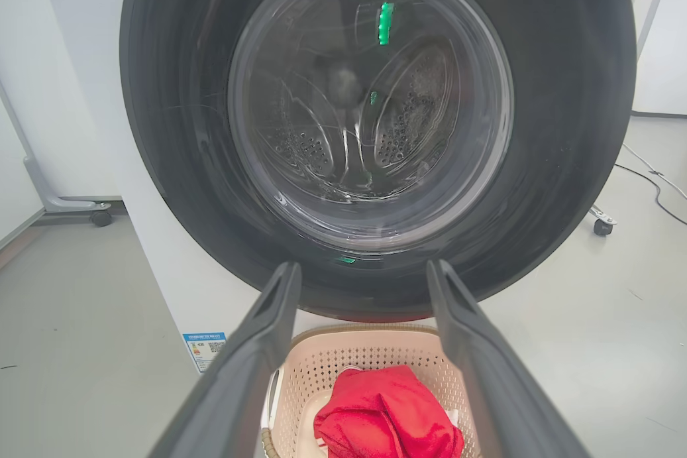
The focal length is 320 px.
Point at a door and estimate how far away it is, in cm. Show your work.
Position in the image: (564, 113)
Endpoints: (139, 151), (618, 151)
Span in the image = 618 - 139 = 479 px
Actual span ≈ 42.7 cm
Depth = focal length · actual span / span in the image = 320 · 42.7 / 479 = 28.5 cm
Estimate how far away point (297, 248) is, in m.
0.382
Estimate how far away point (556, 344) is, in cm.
62.5
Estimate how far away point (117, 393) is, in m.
0.513
